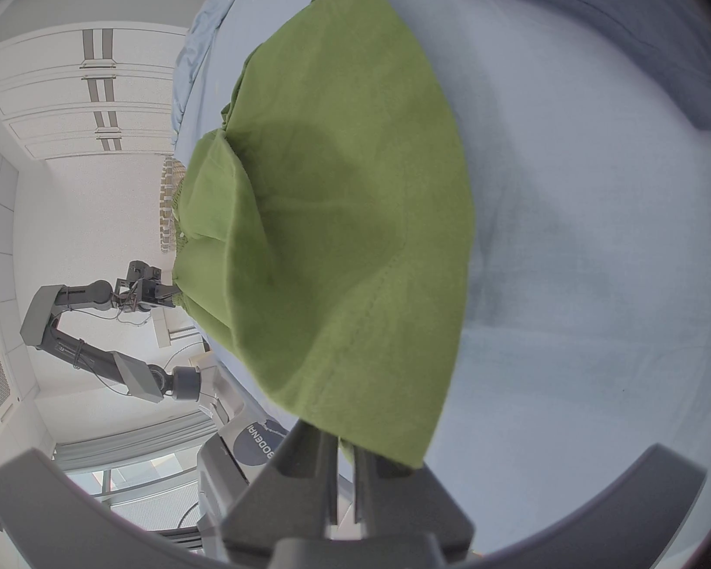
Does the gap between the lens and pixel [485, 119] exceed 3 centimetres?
Yes.

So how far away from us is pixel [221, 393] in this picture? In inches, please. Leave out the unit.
15.4

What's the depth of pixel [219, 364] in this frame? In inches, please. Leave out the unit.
17.7

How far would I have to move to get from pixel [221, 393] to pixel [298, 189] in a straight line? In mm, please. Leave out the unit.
461

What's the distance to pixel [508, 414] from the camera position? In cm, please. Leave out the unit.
7.7

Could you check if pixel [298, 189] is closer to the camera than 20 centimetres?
Yes.

